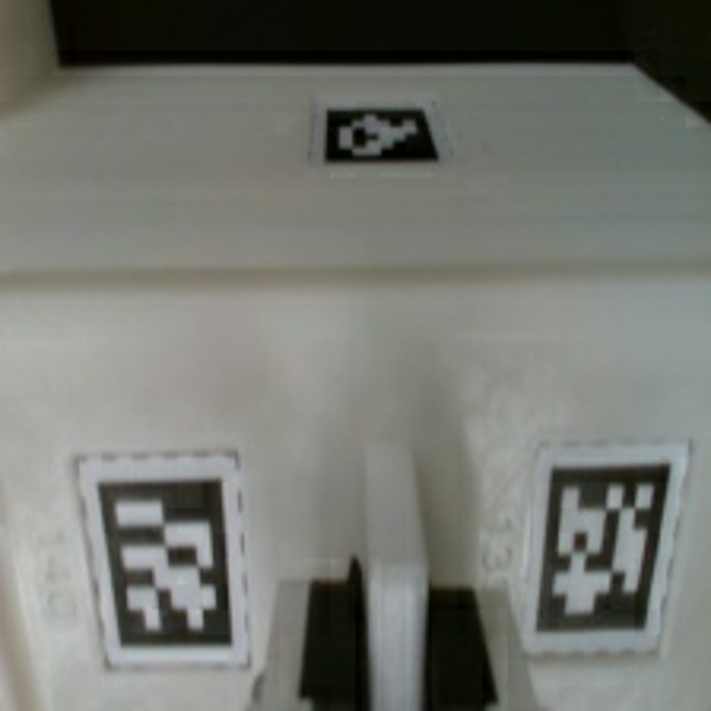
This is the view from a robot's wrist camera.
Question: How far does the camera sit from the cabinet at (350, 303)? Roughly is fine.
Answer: I'd say 3 inches.

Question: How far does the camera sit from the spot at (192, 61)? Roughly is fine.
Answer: I'd say 5 inches.

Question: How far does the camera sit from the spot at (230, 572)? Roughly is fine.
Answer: I'd say 3 inches.

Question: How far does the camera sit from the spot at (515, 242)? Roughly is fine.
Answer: I'd say 3 inches.

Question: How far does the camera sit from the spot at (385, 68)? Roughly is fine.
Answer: I'd say 5 inches.

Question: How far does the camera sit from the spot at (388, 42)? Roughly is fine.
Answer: I'd say 5 inches.

